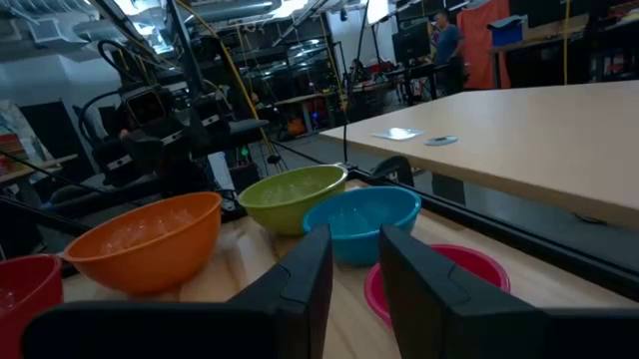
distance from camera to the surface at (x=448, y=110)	1067 mm
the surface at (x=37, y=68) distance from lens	3600 mm
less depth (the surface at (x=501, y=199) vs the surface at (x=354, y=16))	the surface at (x=501, y=199)
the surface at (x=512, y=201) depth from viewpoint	496 mm
